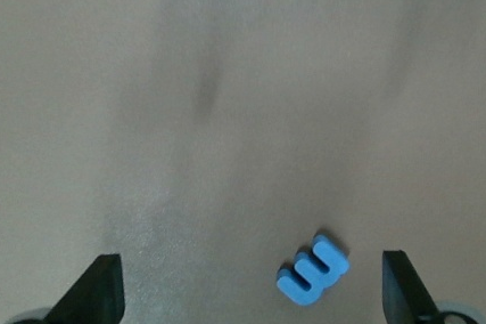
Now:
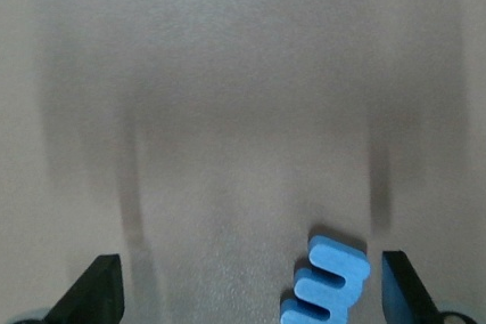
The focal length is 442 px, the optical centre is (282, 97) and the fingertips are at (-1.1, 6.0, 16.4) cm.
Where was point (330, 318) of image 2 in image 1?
[310, 291]
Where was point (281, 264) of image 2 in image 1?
[285, 243]
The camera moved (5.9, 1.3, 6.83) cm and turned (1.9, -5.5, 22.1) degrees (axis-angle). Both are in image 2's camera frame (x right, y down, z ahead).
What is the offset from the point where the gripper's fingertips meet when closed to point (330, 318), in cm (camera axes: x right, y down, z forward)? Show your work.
Match in image 1: (310, 291)
Lens distortion: small
Corrected for the turn = (310, 291) rotated by (-1.9, 5.5, -22.1) degrees = (429, 278)
Disparity in x = 429 - 330 = 99 px
Pixels from centre = 429 - 282 = 147 px
Depth = (focal length * move right - pixels from centre * move ahead) / disparity = (442 * 5.9 - 147 * 6.83) / 99 = (2607.8 - 1004.01) / 99 = 1603.79 / 99 = 16.2 cm
Right of the camera = (x - centre x) * depth / focal length = (330 - 282) * 16.2 / 442 = 1.8 cm
Down from the camera = (y - centre y) * depth / focal length = (318 - 97) * 16.2 / 442 = 8.1 cm
From the fingertips = (right, down, depth) - fingertips = (1.8, 8.1, 16.2) - (-1.1, 6.0, 16.4) = (2.9, 2.1, -0.2) cm
Between the fingers? no
